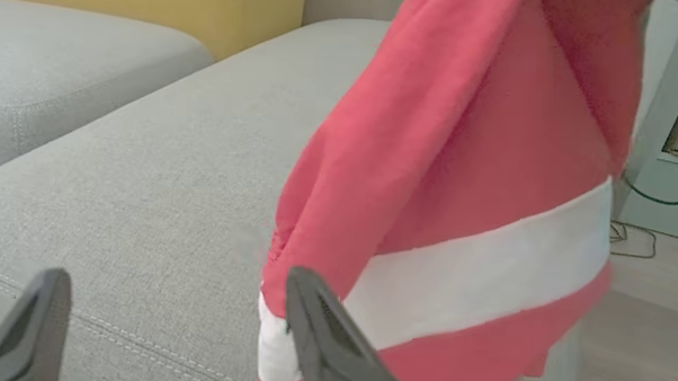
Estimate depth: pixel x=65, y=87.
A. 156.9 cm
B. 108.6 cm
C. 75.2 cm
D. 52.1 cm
C.
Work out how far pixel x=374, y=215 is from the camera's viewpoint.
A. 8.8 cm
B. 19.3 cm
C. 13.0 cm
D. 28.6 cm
B.
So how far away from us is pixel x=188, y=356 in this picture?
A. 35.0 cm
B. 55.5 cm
A.
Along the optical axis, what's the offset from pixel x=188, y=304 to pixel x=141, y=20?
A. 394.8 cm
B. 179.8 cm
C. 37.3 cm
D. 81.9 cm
D.
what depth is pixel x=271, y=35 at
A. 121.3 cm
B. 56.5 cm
A.
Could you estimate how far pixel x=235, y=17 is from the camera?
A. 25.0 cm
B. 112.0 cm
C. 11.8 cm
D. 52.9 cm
B.
